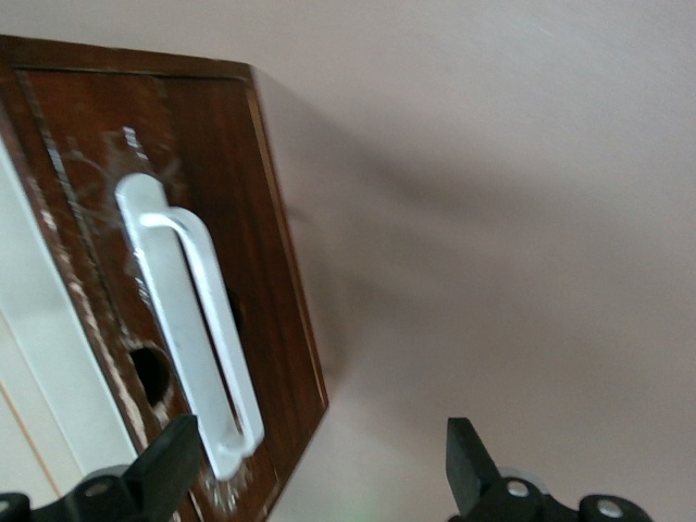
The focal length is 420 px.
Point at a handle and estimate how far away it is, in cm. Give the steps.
Position in the image: (190, 326)
Endpoints: (148, 176), (245, 458)
Size in pixels = √((245 - 148)² + (458 - 176)²) = 298 px
Physical size ≈ 18.6 cm
Distance = focal length · physical size / size in pixels = 420 · 18.6 / 298 = 26.2 cm
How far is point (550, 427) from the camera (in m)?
0.409
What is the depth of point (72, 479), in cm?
31.9
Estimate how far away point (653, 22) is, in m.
0.266
